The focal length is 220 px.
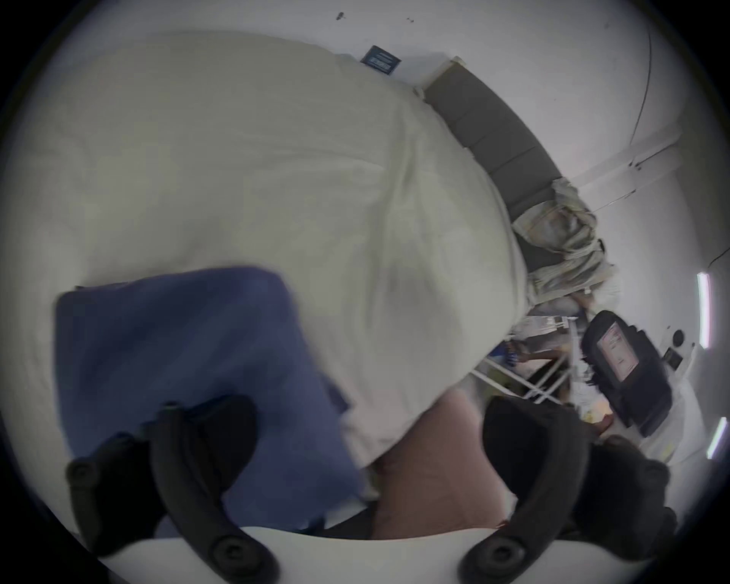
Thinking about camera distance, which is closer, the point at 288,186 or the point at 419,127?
the point at 288,186

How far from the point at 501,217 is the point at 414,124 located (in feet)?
1.335

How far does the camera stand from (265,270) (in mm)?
170

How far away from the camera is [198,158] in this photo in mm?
147

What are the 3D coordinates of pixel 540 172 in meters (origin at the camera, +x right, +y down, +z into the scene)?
(0.620, -0.426, 0.523)

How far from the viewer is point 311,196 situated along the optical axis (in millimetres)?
221

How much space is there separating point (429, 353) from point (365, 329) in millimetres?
108

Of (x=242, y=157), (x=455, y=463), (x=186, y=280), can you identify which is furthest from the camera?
(x=455, y=463)

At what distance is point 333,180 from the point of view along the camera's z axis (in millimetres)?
246

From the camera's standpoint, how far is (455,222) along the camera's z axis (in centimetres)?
41.2

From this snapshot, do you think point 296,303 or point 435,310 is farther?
point 435,310

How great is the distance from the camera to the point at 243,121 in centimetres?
18.7

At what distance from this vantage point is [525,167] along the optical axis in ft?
1.836

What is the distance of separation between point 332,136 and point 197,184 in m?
0.213

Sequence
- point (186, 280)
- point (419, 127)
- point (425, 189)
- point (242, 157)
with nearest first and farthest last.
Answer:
point (186, 280) → point (242, 157) → point (425, 189) → point (419, 127)

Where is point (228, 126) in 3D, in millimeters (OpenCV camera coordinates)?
(-164, -198, 173)

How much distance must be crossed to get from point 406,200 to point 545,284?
61.5cm

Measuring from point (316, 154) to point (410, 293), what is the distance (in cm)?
22.0

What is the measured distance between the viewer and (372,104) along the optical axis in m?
0.393

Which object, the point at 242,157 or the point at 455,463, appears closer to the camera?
the point at 242,157

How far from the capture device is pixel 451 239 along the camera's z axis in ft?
1.240

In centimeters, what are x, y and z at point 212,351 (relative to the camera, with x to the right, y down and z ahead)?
(-10.0, 3.8, 11.6)

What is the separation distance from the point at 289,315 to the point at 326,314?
1.48 inches
